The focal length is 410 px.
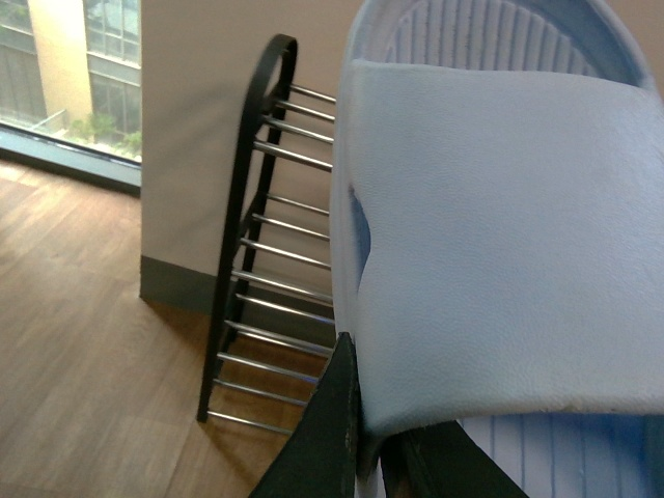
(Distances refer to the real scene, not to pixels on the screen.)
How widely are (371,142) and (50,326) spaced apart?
2.525 feet

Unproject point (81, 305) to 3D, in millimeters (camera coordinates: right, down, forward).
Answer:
(-445, 92, 727)

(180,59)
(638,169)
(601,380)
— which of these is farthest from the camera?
(180,59)

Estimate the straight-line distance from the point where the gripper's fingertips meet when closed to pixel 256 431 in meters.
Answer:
0.613

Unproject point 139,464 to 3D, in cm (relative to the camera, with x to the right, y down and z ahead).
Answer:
(-26.4, 28.8, 56.0)

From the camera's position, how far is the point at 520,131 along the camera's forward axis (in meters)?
0.088

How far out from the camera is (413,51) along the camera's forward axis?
145 millimetres

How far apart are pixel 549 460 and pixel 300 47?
0.440 m

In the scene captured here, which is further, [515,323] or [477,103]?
[477,103]

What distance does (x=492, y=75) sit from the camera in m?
0.097

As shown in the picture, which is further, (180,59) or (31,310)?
(31,310)

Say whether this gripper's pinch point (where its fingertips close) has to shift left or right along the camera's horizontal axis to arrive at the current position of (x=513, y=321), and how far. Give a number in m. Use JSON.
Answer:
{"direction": "right", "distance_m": 0.021}

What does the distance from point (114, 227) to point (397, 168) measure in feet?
3.133

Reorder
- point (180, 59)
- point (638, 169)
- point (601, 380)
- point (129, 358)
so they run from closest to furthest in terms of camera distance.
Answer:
point (601, 380), point (638, 169), point (180, 59), point (129, 358)

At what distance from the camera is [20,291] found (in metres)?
0.715

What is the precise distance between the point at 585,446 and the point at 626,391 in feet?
0.280

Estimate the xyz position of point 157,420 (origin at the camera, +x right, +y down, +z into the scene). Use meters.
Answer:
(-0.261, 0.249, 0.612)

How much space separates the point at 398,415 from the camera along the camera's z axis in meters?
0.067

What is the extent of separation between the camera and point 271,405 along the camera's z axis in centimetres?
67.6

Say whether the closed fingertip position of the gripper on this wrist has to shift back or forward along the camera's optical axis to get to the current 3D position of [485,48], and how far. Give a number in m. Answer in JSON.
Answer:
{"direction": "forward", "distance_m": 0.048}

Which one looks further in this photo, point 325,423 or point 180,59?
point 180,59

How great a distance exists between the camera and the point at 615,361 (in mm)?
63

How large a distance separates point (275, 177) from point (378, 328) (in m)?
0.492

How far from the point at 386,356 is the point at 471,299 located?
17 mm

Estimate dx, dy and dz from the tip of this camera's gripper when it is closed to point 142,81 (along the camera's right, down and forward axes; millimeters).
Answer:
(-234, -229, 389)

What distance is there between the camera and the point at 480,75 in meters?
0.098

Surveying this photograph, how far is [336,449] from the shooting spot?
0.203 feet
